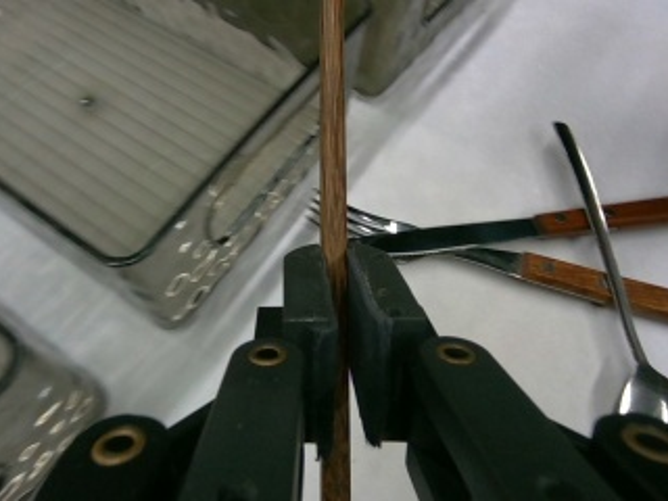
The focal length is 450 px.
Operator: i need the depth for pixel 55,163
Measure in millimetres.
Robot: Estimated at 228 mm.
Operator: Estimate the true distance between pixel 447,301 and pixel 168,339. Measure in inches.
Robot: ~5 in
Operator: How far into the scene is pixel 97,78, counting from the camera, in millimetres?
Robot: It's roughly 257 mm from the lens.
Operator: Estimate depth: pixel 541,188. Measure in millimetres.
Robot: It's roughly 256 mm from the lens.
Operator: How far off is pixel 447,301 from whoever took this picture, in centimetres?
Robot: That's 22 cm.
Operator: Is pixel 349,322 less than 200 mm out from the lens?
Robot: Yep.
